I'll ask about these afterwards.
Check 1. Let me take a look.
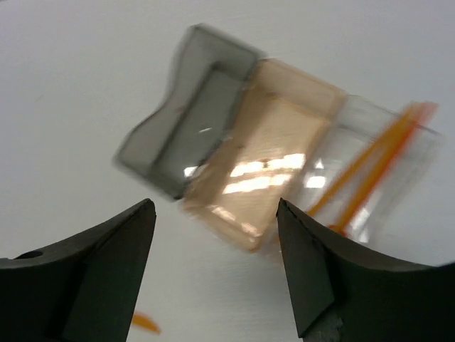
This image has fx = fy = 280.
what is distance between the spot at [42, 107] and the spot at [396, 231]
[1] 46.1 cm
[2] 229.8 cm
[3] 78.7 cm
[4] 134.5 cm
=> [1] 46.1 cm
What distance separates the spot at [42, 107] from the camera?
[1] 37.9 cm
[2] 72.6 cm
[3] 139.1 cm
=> [1] 37.9 cm
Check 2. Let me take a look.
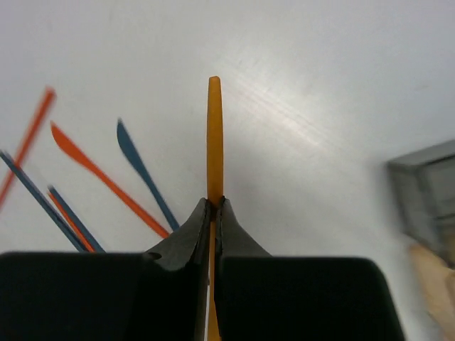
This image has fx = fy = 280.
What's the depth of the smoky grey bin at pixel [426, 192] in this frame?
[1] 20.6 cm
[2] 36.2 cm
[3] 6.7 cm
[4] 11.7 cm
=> [1] 20.6 cm
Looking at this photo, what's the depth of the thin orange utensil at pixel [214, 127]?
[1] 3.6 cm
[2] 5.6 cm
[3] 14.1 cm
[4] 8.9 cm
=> [3] 14.1 cm
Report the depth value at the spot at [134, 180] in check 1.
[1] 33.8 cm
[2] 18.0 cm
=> [1] 33.8 cm
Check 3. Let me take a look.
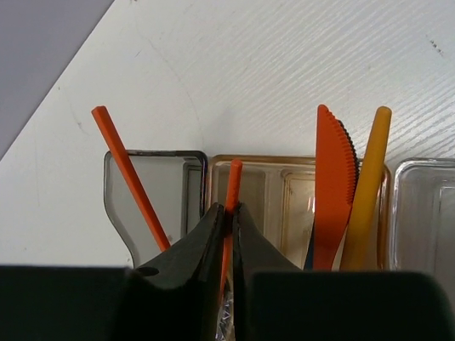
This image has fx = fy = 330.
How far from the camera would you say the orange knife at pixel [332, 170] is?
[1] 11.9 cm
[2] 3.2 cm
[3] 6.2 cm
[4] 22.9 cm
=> [1] 11.9 cm
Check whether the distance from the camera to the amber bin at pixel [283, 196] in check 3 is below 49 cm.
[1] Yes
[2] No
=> [1] Yes
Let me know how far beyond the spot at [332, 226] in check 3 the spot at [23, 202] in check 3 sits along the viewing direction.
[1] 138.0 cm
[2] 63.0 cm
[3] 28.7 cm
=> [3] 28.7 cm
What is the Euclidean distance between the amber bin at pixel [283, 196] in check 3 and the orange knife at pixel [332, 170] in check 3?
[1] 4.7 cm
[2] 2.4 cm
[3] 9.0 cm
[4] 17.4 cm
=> [3] 9.0 cm
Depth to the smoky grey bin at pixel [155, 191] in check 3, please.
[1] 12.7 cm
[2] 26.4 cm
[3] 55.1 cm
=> [2] 26.4 cm
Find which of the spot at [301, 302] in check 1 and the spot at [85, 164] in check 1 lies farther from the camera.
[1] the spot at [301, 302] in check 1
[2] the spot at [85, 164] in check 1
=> [2] the spot at [85, 164] in check 1
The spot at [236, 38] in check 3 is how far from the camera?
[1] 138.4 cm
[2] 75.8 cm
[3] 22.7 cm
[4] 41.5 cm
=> [3] 22.7 cm
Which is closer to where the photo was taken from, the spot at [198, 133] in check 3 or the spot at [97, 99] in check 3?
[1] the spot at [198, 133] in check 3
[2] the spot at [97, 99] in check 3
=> [1] the spot at [198, 133] in check 3
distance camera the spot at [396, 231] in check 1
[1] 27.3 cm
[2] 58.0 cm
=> [1] 27.3 cm
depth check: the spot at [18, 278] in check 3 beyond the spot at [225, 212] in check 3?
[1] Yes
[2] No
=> [2] No
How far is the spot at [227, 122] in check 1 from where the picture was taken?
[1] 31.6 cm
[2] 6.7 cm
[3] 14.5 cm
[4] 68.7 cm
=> [1] 31.6 cm
